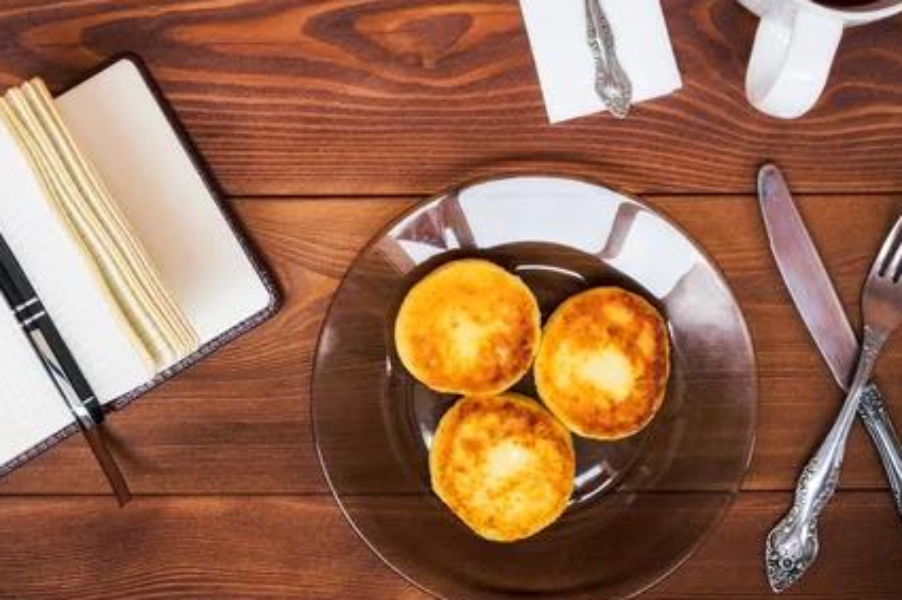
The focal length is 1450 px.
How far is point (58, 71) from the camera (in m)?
0.66
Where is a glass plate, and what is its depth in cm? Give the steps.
Position in the image: (610, 478)
Endpoints: (317, 372), (754, 427)
Span in pixels = √((754 - 317)² + (427 - 372)²) = 440 px
Real span ≈ 19.8 cm
Depth = focal length × real span / span in pixels = 1450 × 19.8 / 440 = 65.2 cm
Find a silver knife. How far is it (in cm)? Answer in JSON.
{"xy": [873, 408], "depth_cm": 65.6}
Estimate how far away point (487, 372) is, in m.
0.64
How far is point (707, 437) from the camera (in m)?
0.65
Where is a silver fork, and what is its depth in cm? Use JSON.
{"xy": [877, 327], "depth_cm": 65.4}
